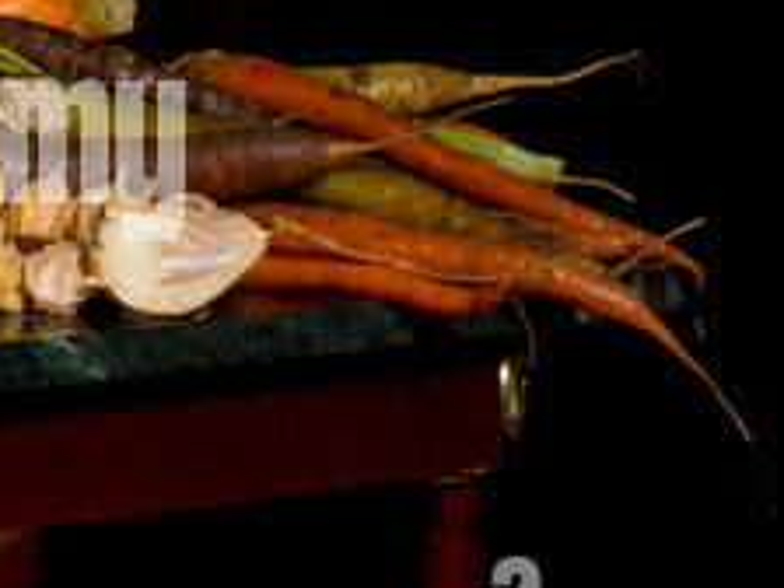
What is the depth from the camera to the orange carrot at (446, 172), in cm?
146.5
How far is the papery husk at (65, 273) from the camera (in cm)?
137.3
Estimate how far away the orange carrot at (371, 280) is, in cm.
140.2
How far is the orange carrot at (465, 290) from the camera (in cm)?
140.6
